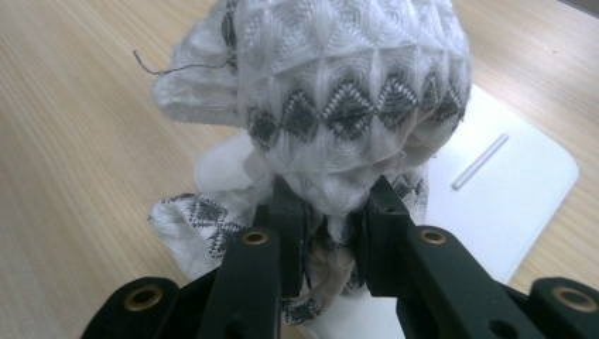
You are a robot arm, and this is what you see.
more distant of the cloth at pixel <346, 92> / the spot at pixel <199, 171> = spot at pixel <199, 171>
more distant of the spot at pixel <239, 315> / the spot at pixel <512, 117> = spot at pixel <512, 117>
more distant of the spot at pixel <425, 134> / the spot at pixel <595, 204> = spot at pixel <595, 204>
